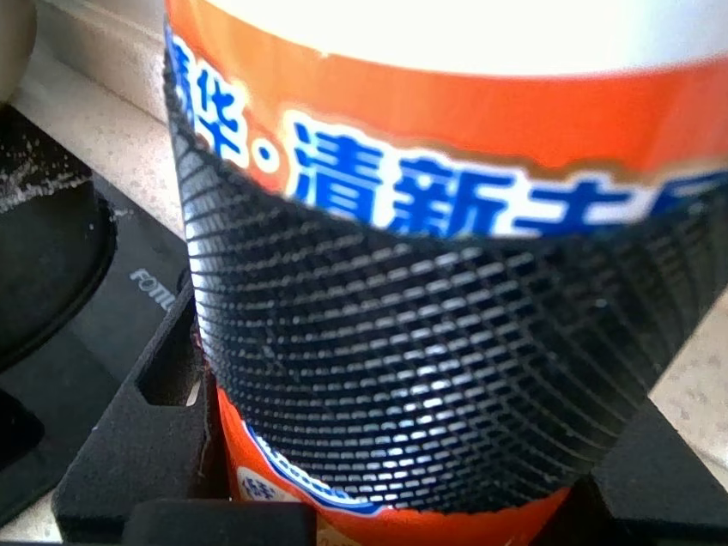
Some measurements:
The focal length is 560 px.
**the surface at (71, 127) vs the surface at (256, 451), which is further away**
surface at (71, 127)

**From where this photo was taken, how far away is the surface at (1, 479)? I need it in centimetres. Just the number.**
14.4

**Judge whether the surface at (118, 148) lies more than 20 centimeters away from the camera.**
yes

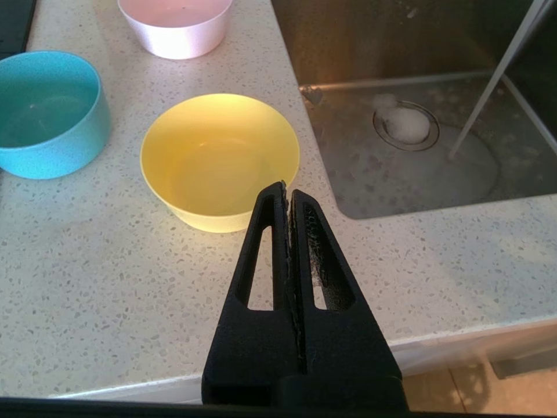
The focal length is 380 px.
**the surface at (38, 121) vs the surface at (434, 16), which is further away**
surface at (434, 16)

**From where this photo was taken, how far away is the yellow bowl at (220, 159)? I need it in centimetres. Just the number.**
33.4

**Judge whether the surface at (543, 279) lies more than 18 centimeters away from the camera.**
yes

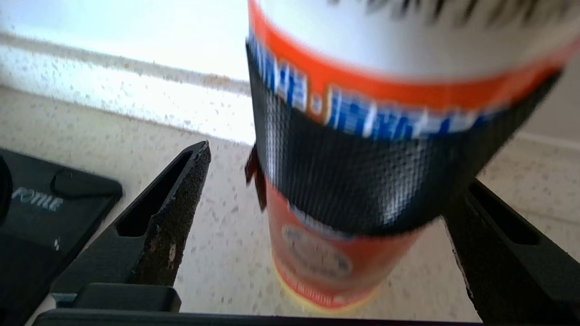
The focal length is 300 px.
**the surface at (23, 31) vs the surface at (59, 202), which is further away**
surface at (23, 31)

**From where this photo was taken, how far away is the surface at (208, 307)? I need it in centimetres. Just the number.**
13.0

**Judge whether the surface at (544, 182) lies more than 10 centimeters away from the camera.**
yes

